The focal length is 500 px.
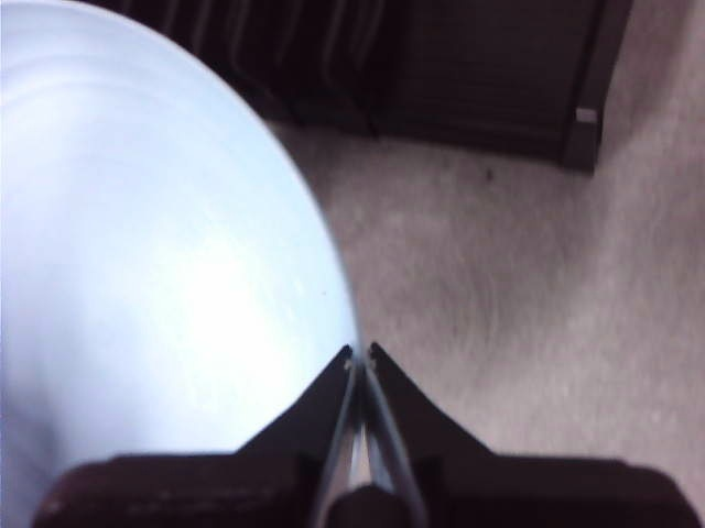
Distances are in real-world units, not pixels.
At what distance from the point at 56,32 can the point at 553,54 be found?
214 millimetres

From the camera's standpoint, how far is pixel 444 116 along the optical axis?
263 mm

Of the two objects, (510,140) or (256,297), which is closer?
(256,297)

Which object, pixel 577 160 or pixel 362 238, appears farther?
pixel 362 238

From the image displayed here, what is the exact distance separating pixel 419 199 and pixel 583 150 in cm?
9.4

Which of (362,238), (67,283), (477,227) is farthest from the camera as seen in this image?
(362,238)

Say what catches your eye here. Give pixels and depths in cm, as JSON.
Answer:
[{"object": "blue plate", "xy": [143, 274], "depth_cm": 17.2}, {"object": "rack", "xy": [441, 66], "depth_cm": 27.0}]

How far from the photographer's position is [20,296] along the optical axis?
7.28 inches

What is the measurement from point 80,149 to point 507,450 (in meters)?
0.23

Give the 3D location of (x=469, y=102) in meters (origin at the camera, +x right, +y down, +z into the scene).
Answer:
(0.057, -0.084, 0.262)

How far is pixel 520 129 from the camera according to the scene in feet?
0.79

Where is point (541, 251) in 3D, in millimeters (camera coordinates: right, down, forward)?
(91, -6, 250)

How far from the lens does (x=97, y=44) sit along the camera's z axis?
0.510 ft

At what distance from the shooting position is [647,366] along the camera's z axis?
229 millimetres

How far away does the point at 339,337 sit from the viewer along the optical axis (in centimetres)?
14.7

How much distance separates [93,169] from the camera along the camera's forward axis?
16.9 cm

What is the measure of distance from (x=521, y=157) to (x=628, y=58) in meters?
0.07

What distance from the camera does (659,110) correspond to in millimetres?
232
